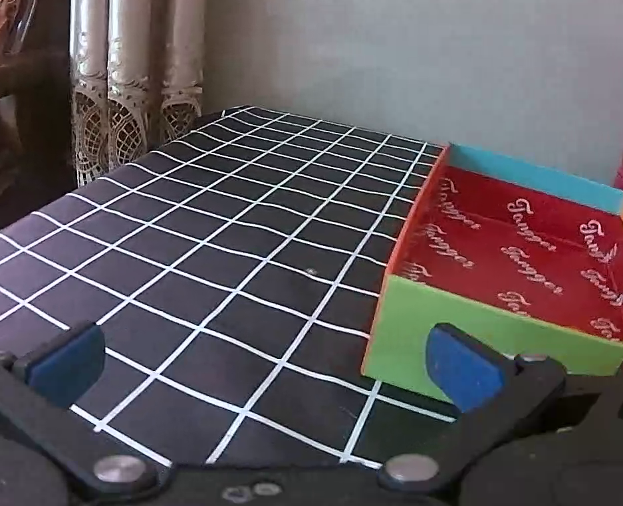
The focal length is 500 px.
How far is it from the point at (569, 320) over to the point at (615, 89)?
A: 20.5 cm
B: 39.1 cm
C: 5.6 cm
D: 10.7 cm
B: 39.1 cm
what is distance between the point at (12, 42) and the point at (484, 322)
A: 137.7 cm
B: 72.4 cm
B: 72.4 cm
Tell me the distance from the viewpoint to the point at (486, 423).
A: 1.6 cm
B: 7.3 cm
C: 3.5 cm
B: 7.3 cm
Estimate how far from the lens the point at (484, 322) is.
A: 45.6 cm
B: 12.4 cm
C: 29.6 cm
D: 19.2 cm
D: 19.2 cm
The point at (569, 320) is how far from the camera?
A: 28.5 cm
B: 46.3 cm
A: 28.5 cm
